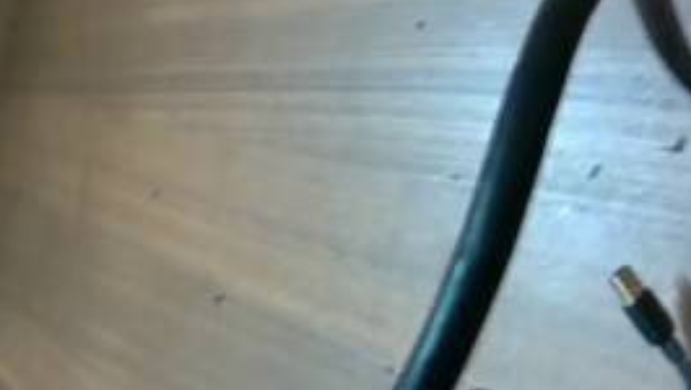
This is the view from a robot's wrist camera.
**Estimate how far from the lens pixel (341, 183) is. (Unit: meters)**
0.503 metres

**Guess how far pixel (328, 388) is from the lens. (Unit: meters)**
0.491 metres

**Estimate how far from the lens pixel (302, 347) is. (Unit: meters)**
0.509 metres

